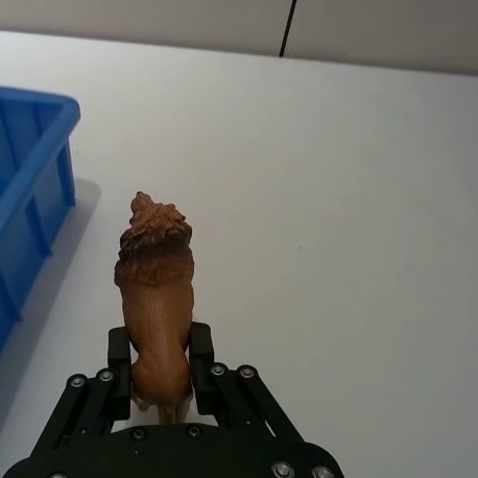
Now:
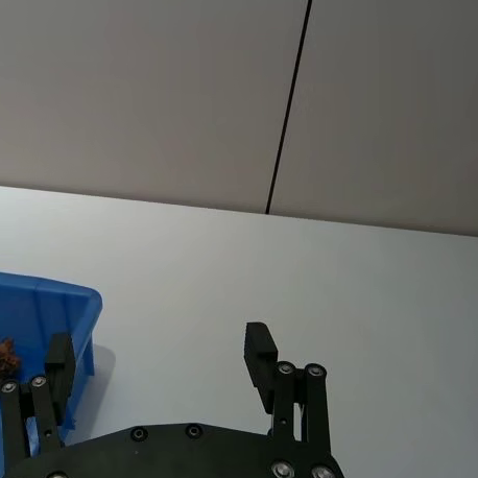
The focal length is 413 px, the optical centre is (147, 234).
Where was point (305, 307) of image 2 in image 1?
[320, 145]
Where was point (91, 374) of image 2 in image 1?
[71, 204]
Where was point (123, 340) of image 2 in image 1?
[110, 175]
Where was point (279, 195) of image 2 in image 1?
[296, 36]
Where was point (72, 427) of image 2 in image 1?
[49, 254]
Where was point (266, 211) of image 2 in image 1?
[281, 53]
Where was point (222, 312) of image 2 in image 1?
[225, 149]
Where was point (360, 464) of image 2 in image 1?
[375, 291]
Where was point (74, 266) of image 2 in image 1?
hidden
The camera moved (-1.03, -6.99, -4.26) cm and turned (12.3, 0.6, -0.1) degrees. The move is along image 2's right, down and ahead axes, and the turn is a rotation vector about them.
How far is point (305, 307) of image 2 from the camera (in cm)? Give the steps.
Match in image 1: (320, 145)
Lens distortion: small
Corrected for the turn = (320, 145) rotated by (-12.3, -0.6, 0.1) degrees = (311, 235)
Shift in y = 235 - 307 = -72 px
Pixels from centre = 235 - 234 = 1 px
Depth = (focal length * move down - pixels from centre * move ahead) / shift = (413 * (-6.99) - 1 * (-4.26)) / (-72) = (-2886.87 - (-4.26)) / (-72) = -2882.61 / (-72) = 40.0 cm
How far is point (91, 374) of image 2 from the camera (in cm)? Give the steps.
Match in image 1: (71, 204)
Lens distortion: small
Corrected for the turn = (71, 204) rotated by (-12.3, -0.6, 0.1) degrees = (66, 293)
Shift in y = 293 - 374 = -81 px
Pixels from centre = 293 - 234 = 59 px
Depth = (focal length * move down - pixels from centre * move ahead) / shift = (413 * (-6.99) - 59 * (-4.26)) / (-81) = (-2886.87 - (-251.34)) / (-81) = -2635.53 / (-81) = 32.5 cm
